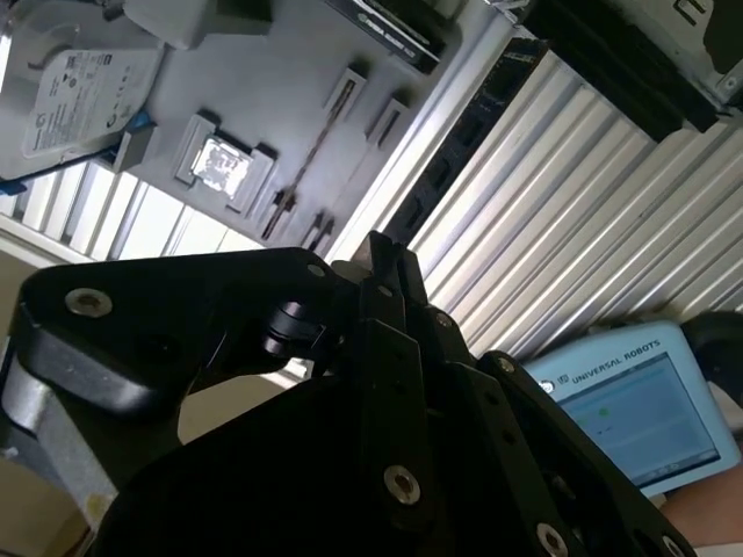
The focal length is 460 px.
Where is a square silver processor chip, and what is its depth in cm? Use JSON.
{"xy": [221, 167], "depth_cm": 34.0}
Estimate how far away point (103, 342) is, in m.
0.066
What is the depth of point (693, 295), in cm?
40.7
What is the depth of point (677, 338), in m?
0.391
